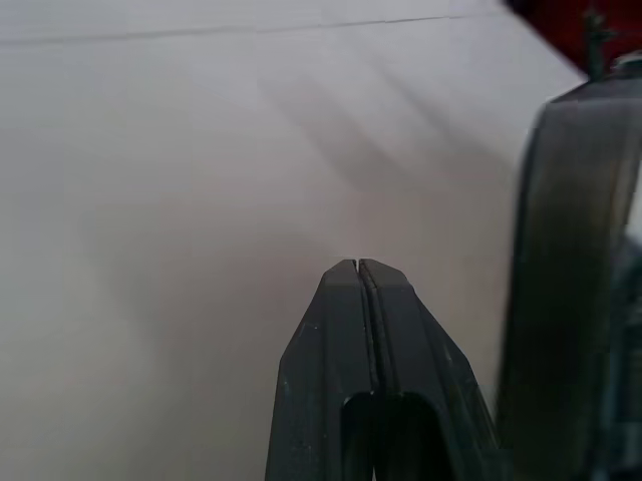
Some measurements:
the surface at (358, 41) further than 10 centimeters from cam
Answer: Yep
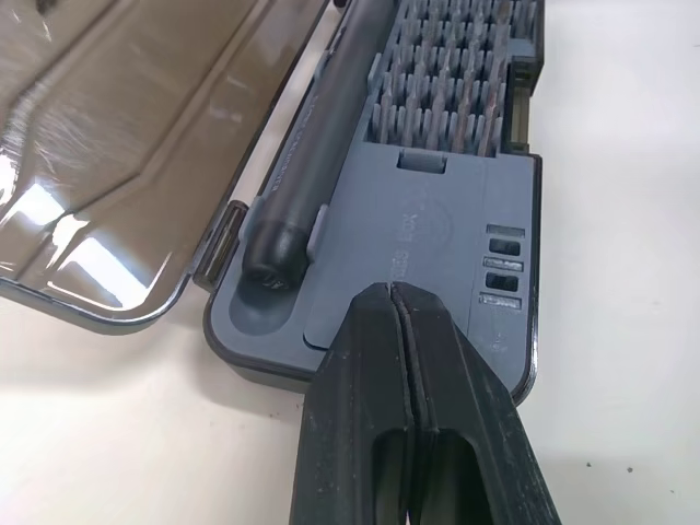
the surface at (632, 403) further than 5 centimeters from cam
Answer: Yep
